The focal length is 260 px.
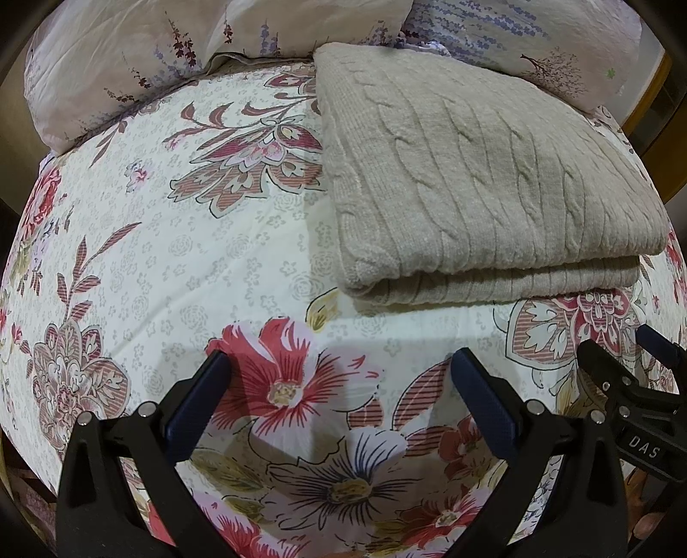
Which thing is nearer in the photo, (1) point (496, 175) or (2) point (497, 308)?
(1) point (496, 175)

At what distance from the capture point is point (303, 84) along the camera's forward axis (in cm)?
18.0

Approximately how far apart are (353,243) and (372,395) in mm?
59

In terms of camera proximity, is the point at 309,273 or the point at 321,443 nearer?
the point at 321,443

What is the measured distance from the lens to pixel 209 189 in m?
0.135

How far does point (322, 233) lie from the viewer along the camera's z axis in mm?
124

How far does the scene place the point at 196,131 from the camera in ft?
0.518

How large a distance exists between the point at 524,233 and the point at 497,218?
0.052 feet

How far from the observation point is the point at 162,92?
0.606 feet

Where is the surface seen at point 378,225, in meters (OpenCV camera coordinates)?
(0.011, -0.019, 0.082)

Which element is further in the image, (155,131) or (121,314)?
(155,131)

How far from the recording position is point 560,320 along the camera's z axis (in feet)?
0.352

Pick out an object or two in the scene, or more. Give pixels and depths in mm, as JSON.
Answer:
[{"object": "bed", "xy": [180, 240], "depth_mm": 122}]

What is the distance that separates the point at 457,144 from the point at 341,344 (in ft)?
0.302

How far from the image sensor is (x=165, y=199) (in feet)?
0.437

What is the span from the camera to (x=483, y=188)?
0.087 m

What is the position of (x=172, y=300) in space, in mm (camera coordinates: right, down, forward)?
(-84, 8, 110)

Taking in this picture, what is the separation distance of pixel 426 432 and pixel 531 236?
91 millimetres
